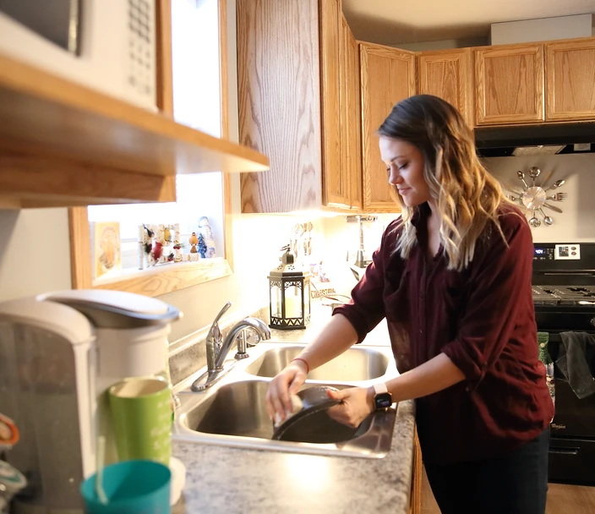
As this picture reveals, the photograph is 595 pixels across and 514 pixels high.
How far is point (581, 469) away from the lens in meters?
2.62

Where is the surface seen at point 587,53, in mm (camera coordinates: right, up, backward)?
(1665, 1166, -2805)

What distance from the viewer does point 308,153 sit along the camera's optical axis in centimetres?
185

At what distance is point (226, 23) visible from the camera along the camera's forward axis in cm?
176

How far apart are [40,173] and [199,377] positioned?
2.95 feet

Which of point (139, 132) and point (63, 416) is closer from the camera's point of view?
point (139, 132)

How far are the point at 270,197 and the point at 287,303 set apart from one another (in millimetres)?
464

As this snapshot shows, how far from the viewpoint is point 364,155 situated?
2.79 m

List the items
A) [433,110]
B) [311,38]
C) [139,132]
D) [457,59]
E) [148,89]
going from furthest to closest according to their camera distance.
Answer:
[457,59] > [311,38] > [433,110] > [148,89] > [139,132]

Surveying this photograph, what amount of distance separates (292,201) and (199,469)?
1156mm

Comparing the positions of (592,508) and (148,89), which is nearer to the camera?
(148,89)

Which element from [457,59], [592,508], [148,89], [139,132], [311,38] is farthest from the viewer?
[457,59]

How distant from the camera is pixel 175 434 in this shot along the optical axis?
1037 millimetres

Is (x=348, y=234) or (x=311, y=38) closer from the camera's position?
(x=311, y=38)

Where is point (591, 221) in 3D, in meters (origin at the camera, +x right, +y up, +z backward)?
(1.94, 0.24, -3.23)

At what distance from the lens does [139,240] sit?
52.9 inches

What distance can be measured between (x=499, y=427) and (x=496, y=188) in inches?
22.2

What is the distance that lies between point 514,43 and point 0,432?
3.24 meters

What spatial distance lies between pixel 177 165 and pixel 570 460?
9.29 ft

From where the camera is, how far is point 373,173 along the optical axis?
2.84 meters

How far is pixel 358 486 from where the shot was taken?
827 millimetres

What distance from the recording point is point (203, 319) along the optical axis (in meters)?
1.57

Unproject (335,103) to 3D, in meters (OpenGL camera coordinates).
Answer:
(0.16, 0.65, -2.07)
